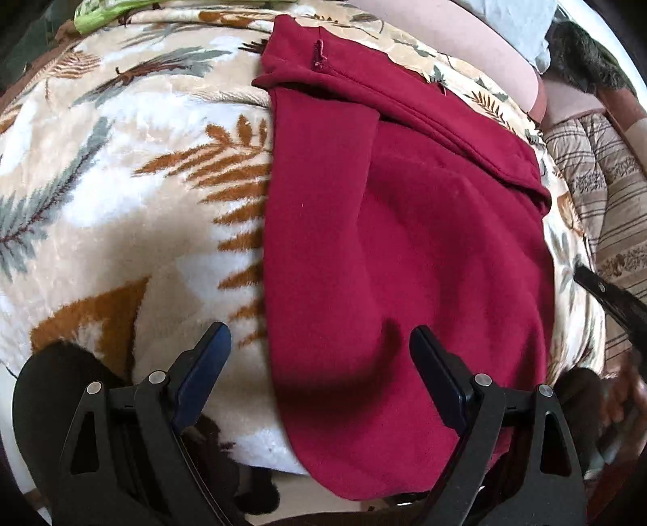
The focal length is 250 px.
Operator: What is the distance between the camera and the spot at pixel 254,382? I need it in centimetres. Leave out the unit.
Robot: 10.9
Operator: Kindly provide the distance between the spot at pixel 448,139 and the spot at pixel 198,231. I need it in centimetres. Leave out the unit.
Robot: 21.7
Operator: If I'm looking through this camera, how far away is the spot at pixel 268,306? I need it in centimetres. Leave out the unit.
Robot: 11.5
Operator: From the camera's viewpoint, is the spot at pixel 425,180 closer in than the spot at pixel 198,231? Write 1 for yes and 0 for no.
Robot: 0
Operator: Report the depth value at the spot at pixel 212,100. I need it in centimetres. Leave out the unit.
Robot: 14.1
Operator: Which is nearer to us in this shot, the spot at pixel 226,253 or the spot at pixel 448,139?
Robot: spot at pixel 226,253
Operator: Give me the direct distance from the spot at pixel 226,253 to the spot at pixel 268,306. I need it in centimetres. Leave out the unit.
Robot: 3.5
